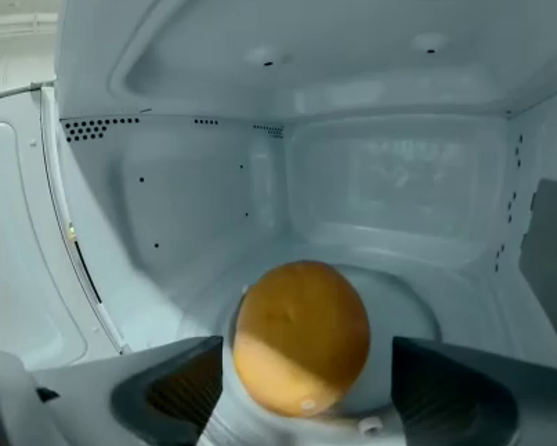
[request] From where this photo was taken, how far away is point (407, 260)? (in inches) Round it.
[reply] Roughly 9 inches.
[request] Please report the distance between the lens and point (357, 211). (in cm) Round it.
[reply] Roughly 28 centimetres.
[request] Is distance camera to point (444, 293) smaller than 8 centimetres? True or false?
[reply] False.
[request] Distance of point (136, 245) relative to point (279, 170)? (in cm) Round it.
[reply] Roughly 21 centimetres.
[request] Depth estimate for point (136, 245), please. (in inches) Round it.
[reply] Roughly 7 inches.
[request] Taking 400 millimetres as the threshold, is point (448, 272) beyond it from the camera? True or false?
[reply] False.
